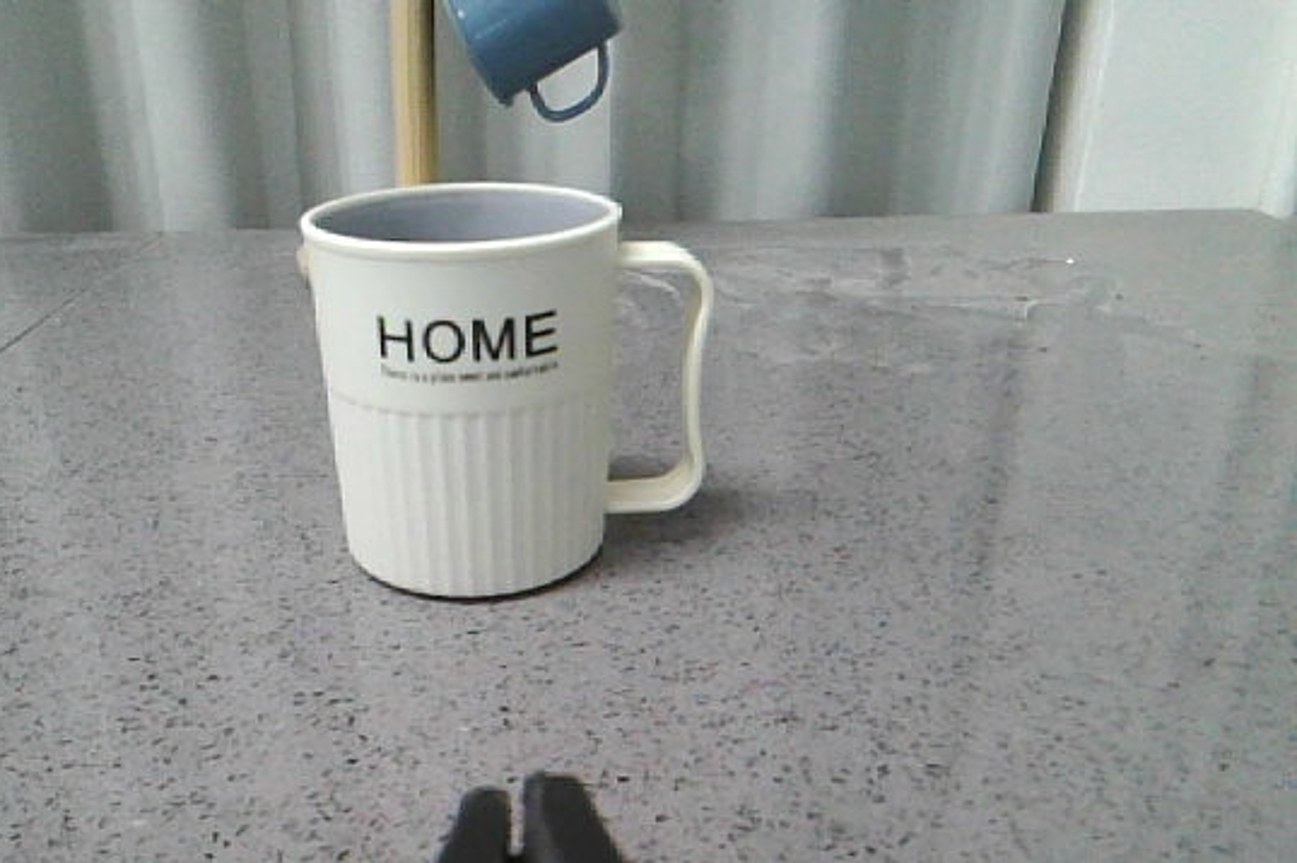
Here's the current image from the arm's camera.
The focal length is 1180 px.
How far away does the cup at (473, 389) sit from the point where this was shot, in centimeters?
29.1cm or so.
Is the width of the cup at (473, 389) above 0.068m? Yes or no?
Yes
